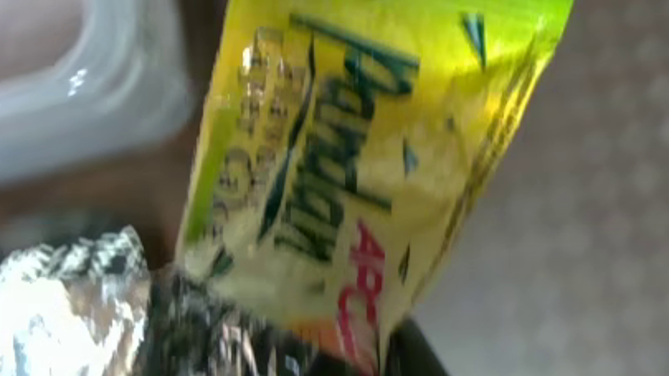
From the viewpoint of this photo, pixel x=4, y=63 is 240mm away.
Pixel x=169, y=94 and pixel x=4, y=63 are 88mm apart.
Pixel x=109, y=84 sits 161mm from the camera.
